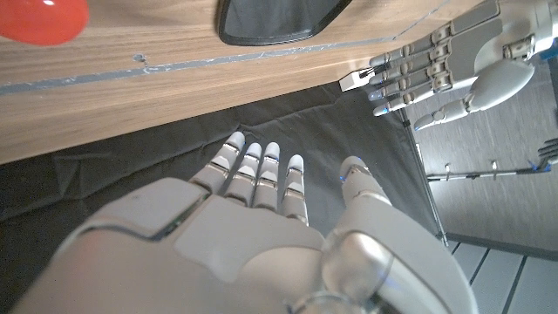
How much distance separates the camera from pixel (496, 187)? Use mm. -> 1532 millimetres
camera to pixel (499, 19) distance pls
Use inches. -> 9.6 inches
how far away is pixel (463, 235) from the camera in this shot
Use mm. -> 1881 millimetres
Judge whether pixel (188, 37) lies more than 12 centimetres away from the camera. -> Yes
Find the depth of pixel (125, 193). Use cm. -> 46.0 centimetres
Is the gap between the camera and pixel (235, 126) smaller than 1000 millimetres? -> Yes
